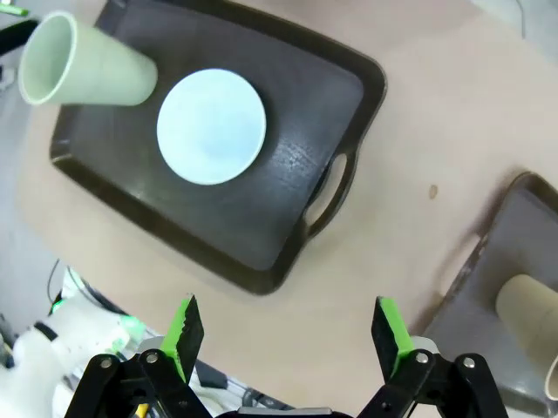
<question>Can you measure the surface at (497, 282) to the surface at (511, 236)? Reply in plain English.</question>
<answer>The Euclidean distance from the surface at (497, 282) to the surface at (511, 236) measures 60 mm.</answer>
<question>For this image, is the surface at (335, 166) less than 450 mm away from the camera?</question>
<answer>Yes.</answer>
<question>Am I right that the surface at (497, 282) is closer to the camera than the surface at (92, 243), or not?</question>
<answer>Yes.</answer>
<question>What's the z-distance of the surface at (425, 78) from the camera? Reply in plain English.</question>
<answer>The surface at (425, 78) lies at roughly 302 mm from the camera.</answer>
